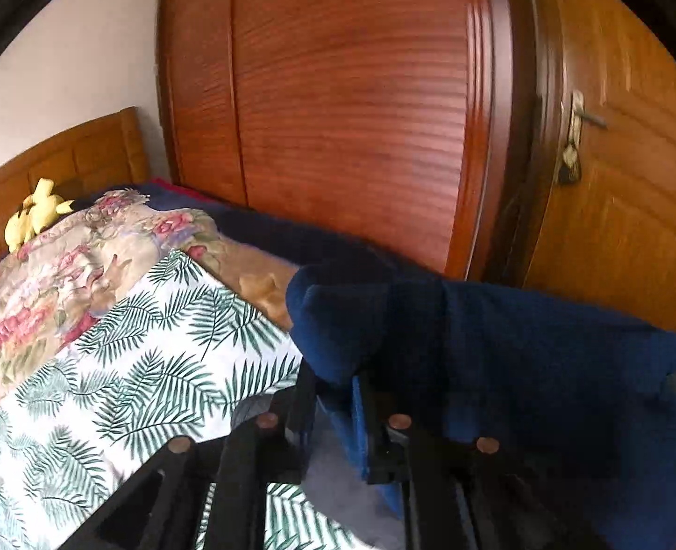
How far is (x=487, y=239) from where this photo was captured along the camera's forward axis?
427mm

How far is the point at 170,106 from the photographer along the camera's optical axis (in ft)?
3.40

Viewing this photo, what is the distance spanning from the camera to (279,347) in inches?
12.95

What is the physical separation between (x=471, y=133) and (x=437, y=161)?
8.0cm

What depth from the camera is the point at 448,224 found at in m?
0.47

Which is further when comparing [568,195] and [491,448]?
[568,195]

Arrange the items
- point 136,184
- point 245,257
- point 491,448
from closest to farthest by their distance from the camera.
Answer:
point 491,448, point 245,257, point 136,184

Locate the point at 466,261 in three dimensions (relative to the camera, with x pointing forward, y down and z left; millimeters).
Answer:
(470, -26, -225)

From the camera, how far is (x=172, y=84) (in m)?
0.96

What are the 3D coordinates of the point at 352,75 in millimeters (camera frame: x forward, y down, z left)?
(447, -378, -29)

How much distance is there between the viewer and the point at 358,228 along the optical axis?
24.12 inches

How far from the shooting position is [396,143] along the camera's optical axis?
0.47 m

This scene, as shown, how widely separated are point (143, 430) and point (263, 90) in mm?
757

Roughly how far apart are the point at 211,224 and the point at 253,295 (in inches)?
11.20

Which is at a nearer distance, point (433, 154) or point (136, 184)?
point (433, 154)

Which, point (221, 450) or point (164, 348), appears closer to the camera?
point (221, 450)

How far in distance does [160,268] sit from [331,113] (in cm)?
45.7

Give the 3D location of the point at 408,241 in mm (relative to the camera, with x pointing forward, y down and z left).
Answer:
(542, -66, -135)

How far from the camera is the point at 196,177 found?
1.09 m

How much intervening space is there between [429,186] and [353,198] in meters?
0.17

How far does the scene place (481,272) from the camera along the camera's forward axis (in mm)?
460

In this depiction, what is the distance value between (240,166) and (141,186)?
80.8 cm

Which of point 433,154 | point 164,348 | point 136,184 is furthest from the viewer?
point 136,184
